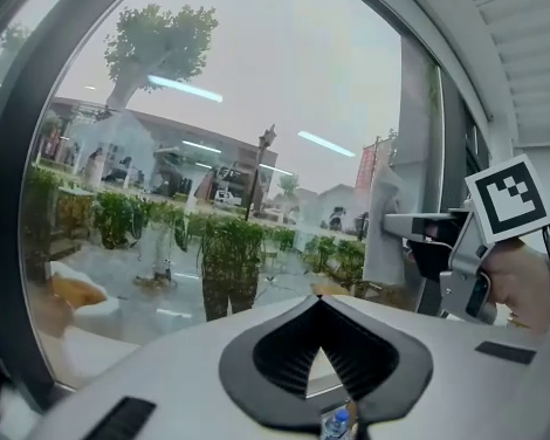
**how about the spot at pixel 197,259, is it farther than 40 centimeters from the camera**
Yes.

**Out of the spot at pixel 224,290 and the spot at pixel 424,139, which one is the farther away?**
The spot at pixel 424,139.

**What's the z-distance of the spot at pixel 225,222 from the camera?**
Roughly 54.7 centimeters.

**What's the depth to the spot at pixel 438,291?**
Roughly 65.2 centimeters.

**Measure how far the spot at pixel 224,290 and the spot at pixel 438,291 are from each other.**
Roughly 102.8 centimeters.

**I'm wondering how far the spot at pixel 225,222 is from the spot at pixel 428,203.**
Roughly 101.9 centimeters.

